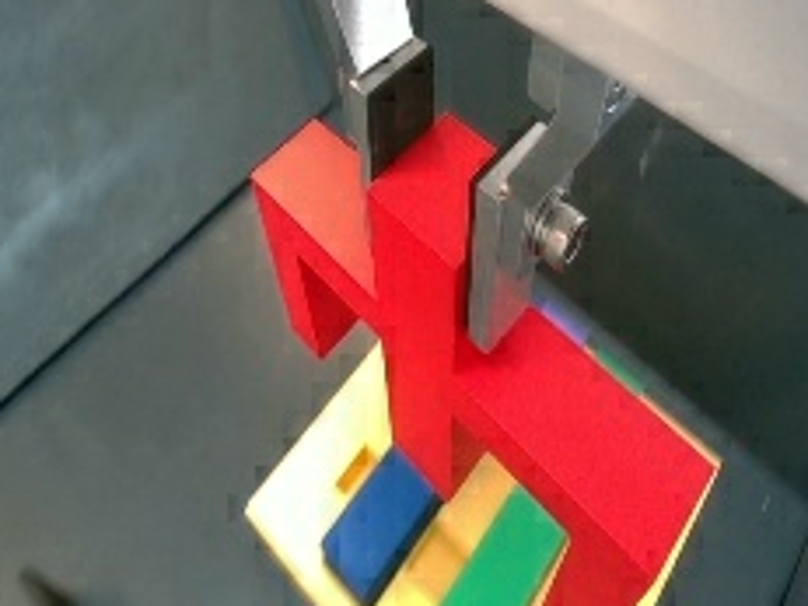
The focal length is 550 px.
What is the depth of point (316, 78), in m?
0.577
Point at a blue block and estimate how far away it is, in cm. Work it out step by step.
Pixel: (390, 509)
Edges: (346, 506), (410, 548)
Apparent size = sqrt((410 - 346)**2 + (548 - 506)**2) = 77 px
Real size ~ 4.4 cm
Depth = focal length * real size / apparent size = 550 * 4.4 / 77 = 31.4 cm
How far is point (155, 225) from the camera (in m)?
0.503
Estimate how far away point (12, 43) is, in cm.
44.4
